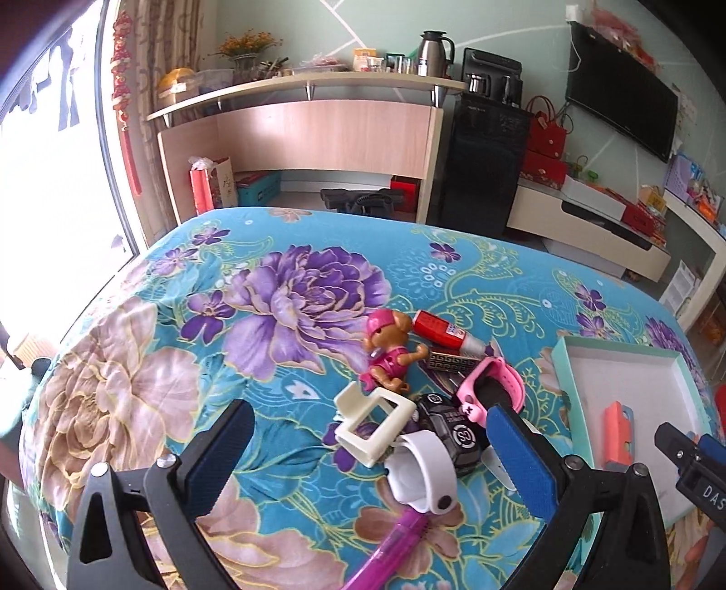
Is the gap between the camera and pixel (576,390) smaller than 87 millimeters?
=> No
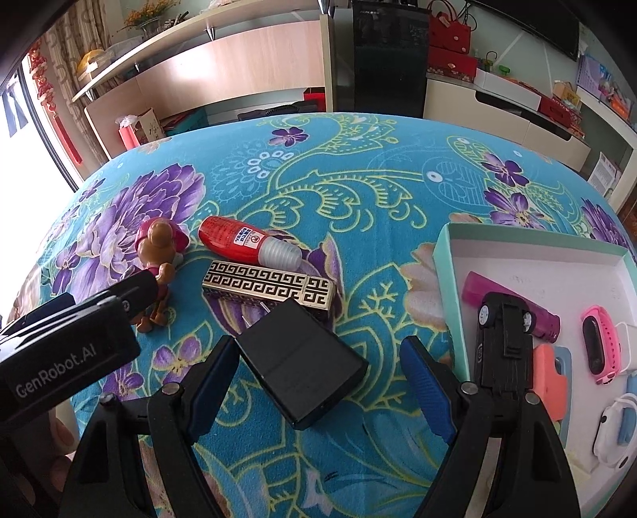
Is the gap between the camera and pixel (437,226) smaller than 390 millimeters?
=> Yes
